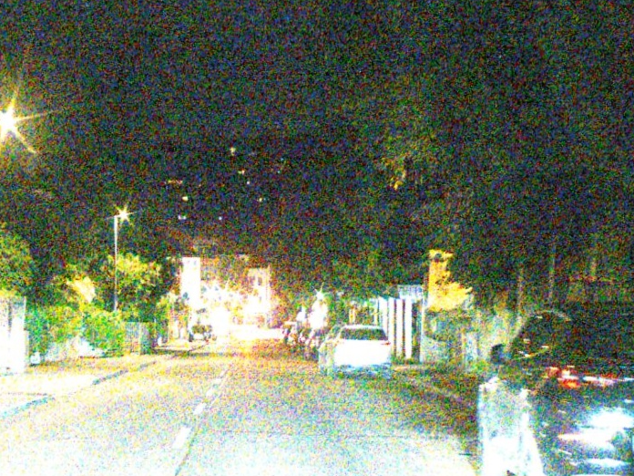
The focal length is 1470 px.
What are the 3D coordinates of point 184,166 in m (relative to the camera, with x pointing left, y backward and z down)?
(6.60, -73.42, -3.38)

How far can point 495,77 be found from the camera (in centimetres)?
2504

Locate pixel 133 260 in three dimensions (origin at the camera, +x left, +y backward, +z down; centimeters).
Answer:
(907, -7261, 104)

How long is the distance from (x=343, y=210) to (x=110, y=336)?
1150 centimetres

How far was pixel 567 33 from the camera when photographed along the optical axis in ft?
63.1

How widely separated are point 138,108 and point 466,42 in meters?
50.4

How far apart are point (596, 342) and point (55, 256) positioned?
158ft

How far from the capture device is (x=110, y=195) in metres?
71.1

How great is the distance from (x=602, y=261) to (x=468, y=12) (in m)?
6.26

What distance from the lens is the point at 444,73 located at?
2467cm

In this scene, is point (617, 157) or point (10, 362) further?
point (10, 362)

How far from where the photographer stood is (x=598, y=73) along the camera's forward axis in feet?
62.4

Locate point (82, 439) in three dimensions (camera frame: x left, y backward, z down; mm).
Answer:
(2987, -18581, 2431)

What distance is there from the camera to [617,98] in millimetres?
18945

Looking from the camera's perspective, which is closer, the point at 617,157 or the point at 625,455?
the point at 625,455

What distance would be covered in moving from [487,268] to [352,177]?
117 ft

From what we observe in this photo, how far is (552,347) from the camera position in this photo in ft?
36.4

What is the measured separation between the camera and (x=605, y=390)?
1026cm

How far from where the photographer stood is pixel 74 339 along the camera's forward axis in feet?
192

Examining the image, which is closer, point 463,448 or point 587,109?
point 463,448

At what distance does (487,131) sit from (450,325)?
87.1 feet

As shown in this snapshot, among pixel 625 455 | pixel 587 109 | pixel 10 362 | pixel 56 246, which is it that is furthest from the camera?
pixel 56 246

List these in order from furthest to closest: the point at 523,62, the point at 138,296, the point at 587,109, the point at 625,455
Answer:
the point at 138,296 → the point at 523,62 → the point at 587,109 → the point at 625,455
